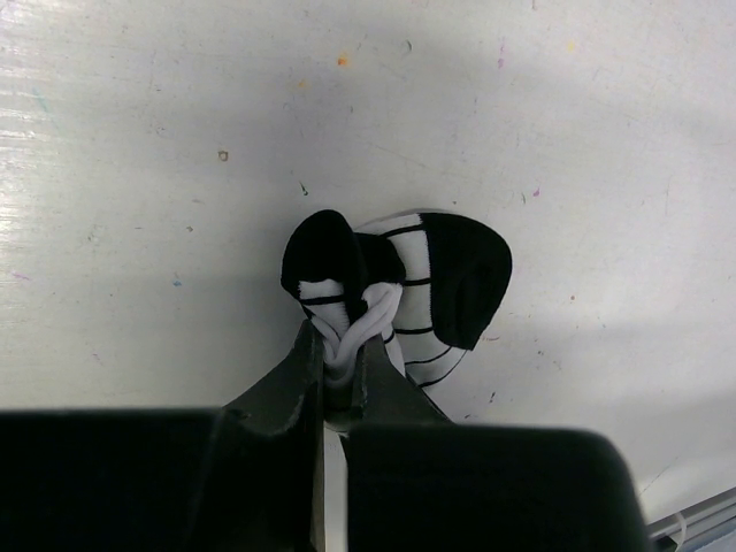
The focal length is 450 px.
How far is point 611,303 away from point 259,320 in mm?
187

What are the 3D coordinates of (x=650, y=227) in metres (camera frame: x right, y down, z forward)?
(0.144, -0.026, 0.226)

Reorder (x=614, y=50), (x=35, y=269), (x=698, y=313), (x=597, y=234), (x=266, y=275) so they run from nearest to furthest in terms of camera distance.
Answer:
(x=35, y=269) < (x=266, y=275) < (x=614, y=50) < (x=597, y=234) < (x=698, y=313)

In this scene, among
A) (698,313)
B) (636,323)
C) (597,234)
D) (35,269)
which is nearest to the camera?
(35,269)

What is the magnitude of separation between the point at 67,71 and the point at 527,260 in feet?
0.564

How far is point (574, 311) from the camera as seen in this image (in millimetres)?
226

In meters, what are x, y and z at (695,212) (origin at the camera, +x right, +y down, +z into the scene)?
(0.176, -0.036, 0.239)

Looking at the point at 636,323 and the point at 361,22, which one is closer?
the point at 361,22

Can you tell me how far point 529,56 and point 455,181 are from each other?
49 mm

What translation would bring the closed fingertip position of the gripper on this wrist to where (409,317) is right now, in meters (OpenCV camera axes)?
(0.021, -0.004, 0.006)

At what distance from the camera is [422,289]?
0.152 metres

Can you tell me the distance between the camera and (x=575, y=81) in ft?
0.552

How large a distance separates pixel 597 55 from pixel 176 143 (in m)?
0.154

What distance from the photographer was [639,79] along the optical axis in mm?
183

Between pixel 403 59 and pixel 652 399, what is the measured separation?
0.293 meters

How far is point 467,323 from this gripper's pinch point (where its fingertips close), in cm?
4.6

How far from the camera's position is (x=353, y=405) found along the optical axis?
0.273 feet

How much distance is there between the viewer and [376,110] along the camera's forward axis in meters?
0.139

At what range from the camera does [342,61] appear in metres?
0.129

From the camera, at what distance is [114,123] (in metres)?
0.111

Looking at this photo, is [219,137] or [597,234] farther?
[597,234]

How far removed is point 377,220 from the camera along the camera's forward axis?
155 millimetres

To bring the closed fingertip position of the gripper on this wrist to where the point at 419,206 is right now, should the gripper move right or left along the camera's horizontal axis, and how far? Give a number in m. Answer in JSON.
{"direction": "right", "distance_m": 0.025}

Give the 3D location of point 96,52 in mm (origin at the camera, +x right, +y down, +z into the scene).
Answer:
(-63, -53, 104)

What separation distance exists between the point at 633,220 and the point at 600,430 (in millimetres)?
149

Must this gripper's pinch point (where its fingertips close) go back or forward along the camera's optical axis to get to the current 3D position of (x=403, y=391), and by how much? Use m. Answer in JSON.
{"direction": "back", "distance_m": 0.060}
